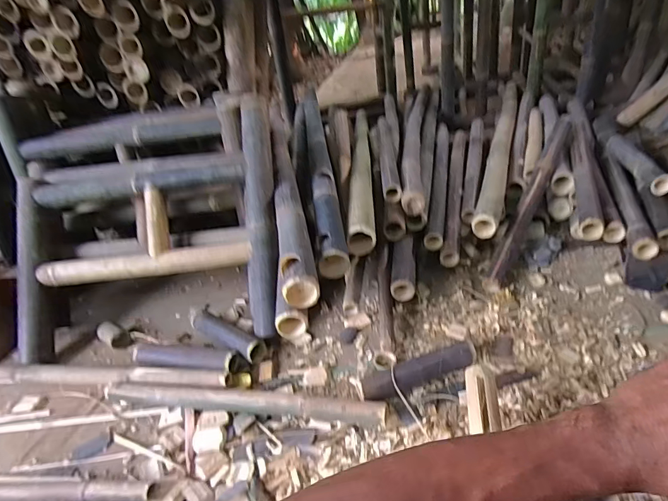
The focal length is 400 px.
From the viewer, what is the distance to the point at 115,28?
4.043 feet

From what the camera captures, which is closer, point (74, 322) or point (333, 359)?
point (333, 359)

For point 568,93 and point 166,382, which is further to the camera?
point 568,93

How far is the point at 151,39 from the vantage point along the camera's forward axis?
4.352 ft

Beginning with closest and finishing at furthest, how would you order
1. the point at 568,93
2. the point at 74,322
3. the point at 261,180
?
the point at 261,180
the point at 74,322
the point at 568,93

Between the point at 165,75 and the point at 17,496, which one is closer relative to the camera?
the point at 17,496

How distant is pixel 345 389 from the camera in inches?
35.06

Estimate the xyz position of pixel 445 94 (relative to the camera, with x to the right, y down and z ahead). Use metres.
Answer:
(0.561, -0.781, 1.960)

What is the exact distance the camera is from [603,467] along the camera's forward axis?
246 mm

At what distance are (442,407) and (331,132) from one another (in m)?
1.152

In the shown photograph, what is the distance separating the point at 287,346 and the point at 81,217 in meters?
0.794

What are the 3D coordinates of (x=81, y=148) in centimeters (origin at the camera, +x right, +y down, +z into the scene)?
(-71.6, -29.2, 123.2)

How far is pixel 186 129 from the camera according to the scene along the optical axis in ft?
4.012

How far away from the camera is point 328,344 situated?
1017 mm

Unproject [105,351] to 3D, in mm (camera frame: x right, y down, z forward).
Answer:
(-592, 263, 1119)

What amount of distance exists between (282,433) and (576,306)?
0.758m

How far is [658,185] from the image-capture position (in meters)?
0.953

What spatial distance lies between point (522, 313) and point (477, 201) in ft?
1.157

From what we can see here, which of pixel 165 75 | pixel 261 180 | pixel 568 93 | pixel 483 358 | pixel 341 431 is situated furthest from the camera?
pixel 568 93

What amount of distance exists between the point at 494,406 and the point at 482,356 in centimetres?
23.7

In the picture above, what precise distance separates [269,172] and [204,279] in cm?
46.7

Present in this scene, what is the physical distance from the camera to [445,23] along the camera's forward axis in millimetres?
1804

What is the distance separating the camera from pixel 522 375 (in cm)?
81.8
